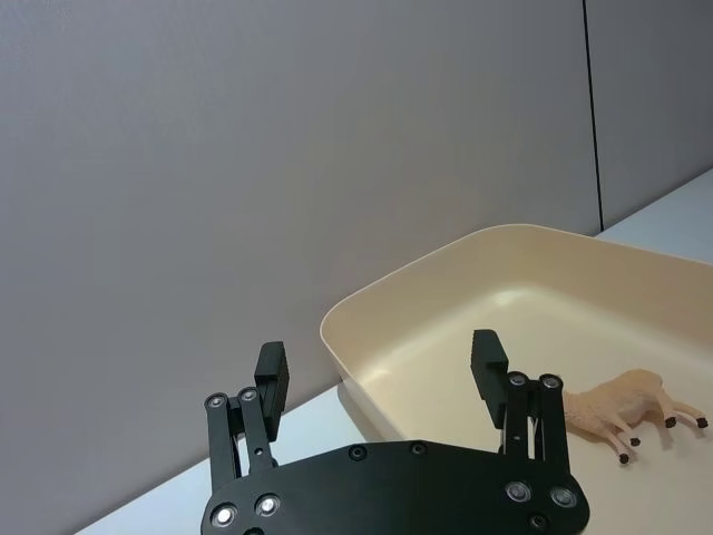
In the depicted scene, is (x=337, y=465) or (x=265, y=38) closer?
(x=337, y=465)

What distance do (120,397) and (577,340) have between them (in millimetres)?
391

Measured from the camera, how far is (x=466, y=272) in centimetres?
46.7

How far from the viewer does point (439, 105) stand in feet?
1.36

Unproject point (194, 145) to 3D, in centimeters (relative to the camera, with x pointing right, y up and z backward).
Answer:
(-12.3, 8.6, -32.8)

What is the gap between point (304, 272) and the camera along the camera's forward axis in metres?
0.40

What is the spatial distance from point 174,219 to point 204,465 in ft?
0.71

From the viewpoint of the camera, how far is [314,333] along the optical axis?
0.41m

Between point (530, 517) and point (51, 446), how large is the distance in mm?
368

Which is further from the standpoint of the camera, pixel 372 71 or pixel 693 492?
pixel 372 71

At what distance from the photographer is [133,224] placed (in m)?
0.32

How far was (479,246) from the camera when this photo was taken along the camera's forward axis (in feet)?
1.53

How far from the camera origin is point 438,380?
1.294 feet

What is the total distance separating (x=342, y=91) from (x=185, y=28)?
12.7 cm

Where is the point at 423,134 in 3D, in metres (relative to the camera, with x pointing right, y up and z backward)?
(0.062, 0.119, -0.414)

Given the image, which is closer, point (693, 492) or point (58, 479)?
point (693, 492)

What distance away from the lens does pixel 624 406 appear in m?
0.29

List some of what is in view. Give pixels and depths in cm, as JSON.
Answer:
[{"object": "cow", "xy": [630, 407], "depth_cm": 28.8}]
